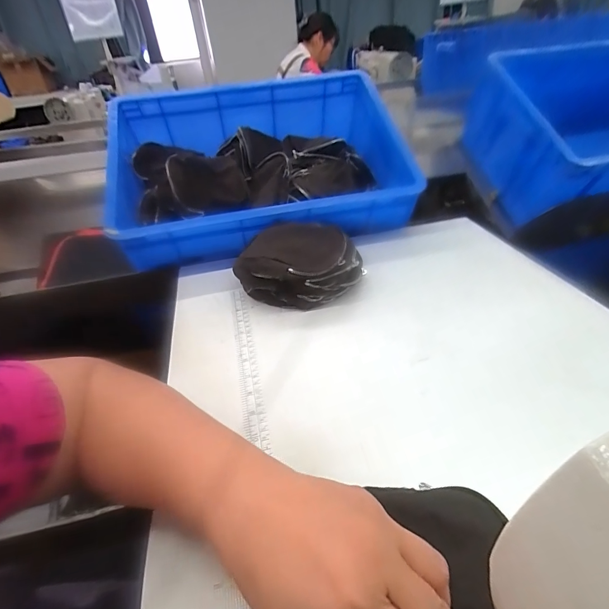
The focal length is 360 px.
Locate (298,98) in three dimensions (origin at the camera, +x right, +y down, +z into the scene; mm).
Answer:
(-14, -436, 761)

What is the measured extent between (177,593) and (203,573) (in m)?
0.018

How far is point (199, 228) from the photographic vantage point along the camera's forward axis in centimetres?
56.7

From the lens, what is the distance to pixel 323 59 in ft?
7.219

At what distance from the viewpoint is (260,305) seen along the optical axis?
0.497 meters

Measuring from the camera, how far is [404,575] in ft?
0.583

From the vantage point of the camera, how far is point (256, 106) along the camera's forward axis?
29.77 inches

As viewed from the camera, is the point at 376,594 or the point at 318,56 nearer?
the point at 376,594

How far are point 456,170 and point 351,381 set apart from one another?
0.694m

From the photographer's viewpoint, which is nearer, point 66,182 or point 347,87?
point 347,87

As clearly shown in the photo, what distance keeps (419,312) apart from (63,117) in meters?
1.596

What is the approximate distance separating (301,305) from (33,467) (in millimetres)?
315

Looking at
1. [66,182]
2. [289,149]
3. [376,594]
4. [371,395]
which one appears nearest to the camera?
[376,594]

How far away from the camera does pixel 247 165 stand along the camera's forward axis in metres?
0.766

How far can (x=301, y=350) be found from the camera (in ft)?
1.494

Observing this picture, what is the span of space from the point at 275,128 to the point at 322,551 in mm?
842

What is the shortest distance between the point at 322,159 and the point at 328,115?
0.203m

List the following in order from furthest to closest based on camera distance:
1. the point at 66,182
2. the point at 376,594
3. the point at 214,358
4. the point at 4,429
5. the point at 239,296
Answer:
the point at 66,182, the point at 239,296, the point at 214,358, the point at 4,429, the point at 376,594

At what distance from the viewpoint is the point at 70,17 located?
4.143 feet

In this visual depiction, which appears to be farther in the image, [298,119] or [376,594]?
[298,119]

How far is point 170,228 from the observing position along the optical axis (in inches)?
21.62

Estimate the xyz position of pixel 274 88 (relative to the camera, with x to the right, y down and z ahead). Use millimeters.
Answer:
(-59, -429, 714)

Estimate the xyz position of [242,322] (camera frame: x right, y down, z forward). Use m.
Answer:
(-0.081, 0.023, 0.469)
